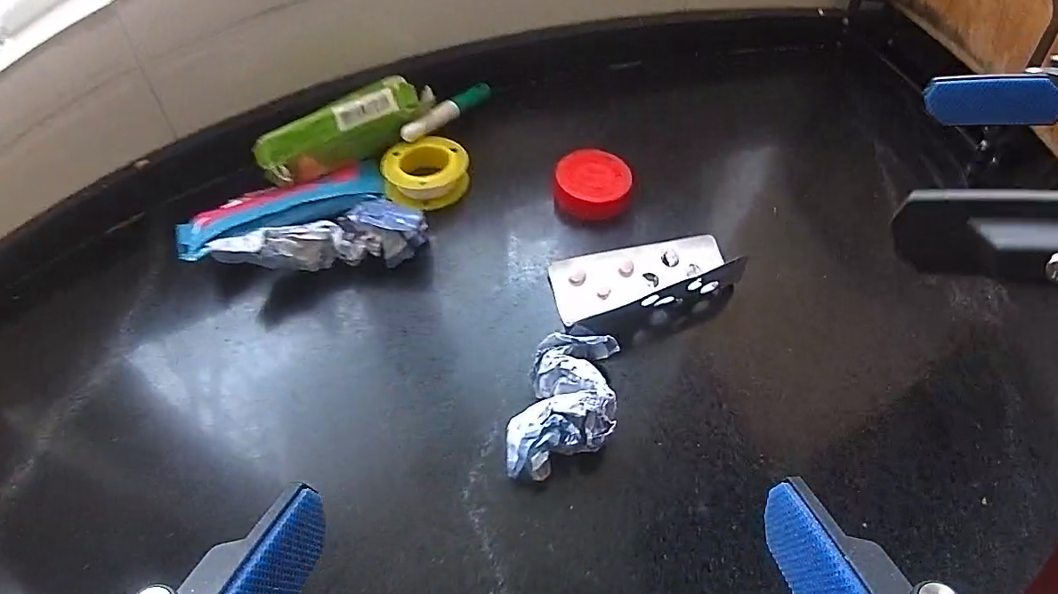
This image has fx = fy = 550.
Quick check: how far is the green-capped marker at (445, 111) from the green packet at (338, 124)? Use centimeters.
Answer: 8 cm
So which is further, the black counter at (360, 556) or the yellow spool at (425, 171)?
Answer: the yellow spool
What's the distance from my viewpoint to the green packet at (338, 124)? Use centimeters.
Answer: 32 cm
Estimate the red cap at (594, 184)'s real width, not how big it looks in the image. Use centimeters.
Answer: 5 cm
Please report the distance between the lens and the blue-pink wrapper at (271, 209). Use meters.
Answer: 0.30 m
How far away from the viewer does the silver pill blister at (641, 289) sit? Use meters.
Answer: 0.31 m
